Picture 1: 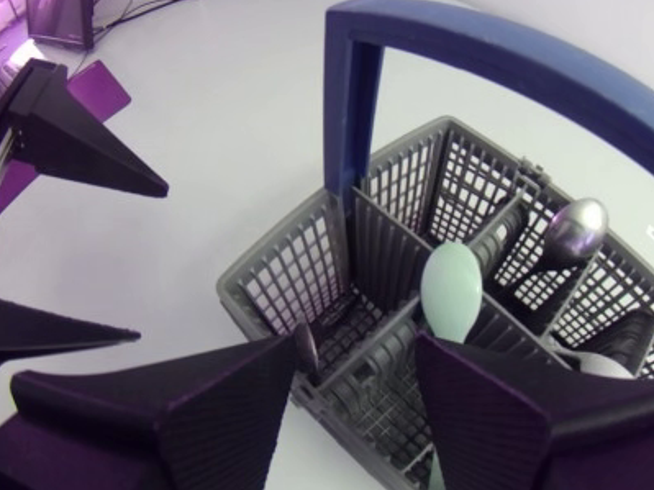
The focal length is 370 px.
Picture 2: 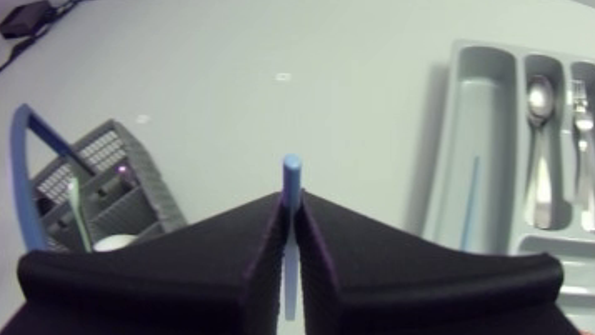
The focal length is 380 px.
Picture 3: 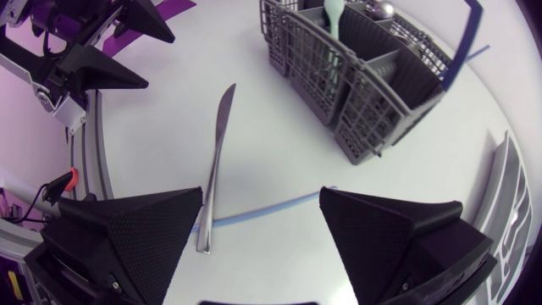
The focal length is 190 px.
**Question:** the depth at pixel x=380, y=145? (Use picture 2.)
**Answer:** It's about 44.3 centimetres away.

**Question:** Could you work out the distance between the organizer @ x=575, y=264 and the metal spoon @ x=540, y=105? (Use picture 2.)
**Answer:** Around 19.8 centimetres, point to point.

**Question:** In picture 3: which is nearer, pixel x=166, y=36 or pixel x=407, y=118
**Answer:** Pixel x=407, y=118 is in front.

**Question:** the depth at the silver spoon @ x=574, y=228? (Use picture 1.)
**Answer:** The camera is 14.2 centimetres from the silver spoon @ x=574, y=228.

